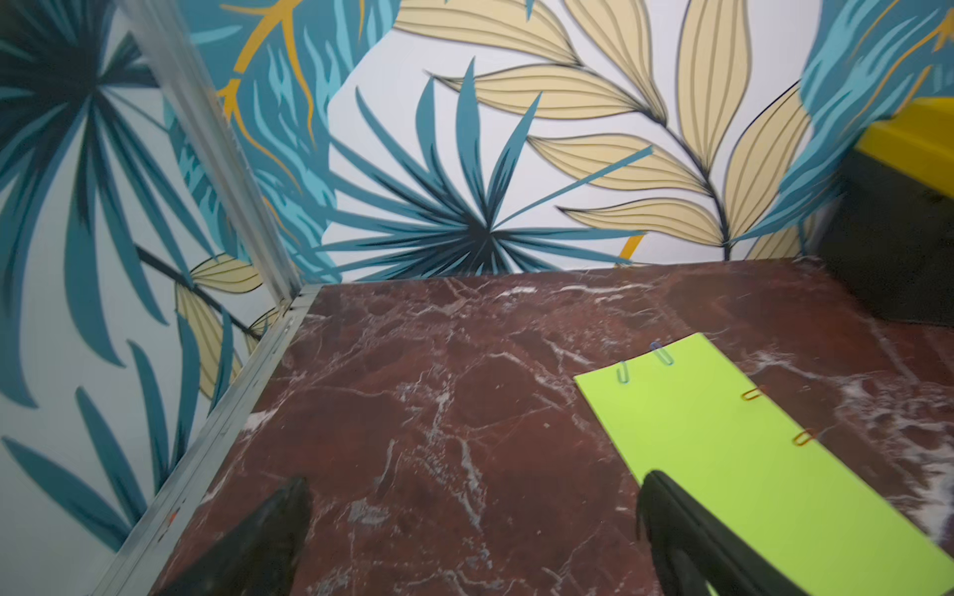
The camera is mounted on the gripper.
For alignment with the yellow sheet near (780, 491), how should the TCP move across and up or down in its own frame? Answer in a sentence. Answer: Shift 227 millimetres to the right and 145 millimetres down.
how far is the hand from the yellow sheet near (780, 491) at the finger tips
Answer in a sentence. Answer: The fingertips are 286 millimetres from the yellow sheet.
